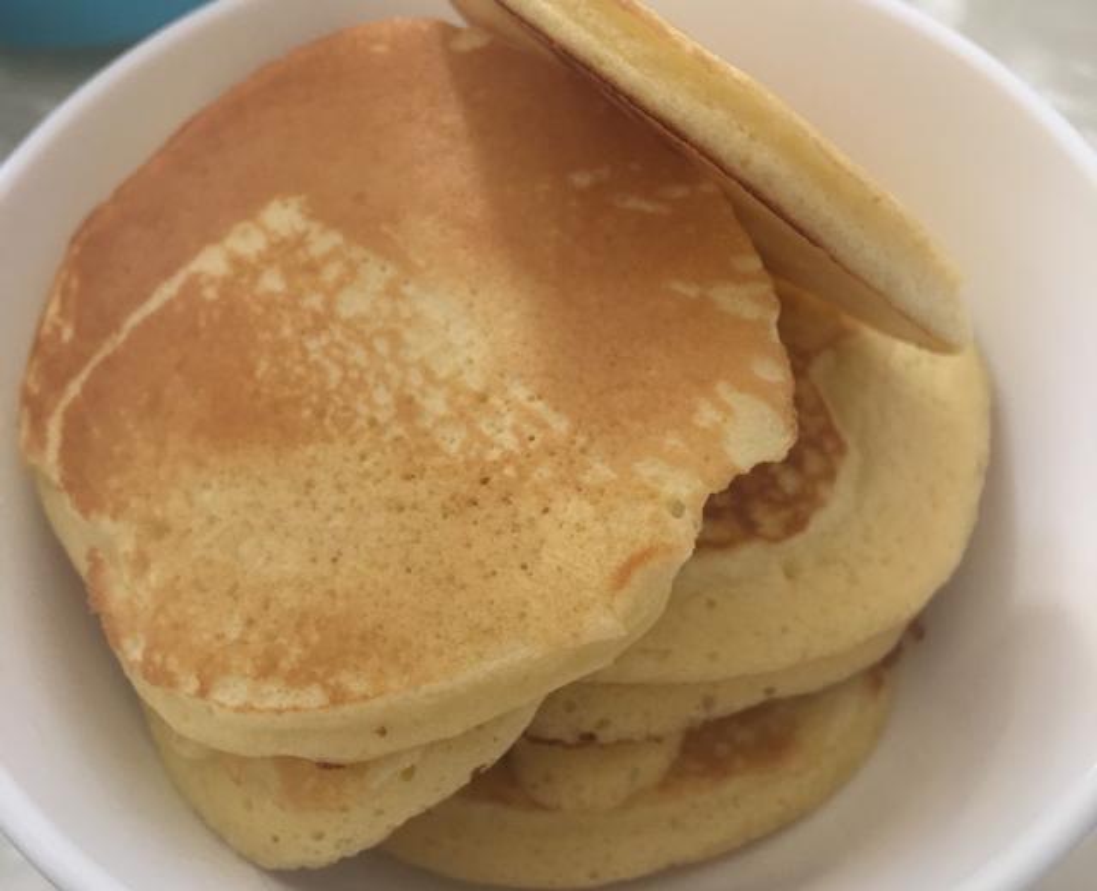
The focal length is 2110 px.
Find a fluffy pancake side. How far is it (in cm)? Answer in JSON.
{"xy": [665, 813], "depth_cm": 31.4}
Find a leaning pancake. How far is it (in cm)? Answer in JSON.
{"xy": [393, 391], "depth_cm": 29.7}
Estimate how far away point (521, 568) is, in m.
0.280
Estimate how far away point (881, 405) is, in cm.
33.4
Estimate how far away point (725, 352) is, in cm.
29.4
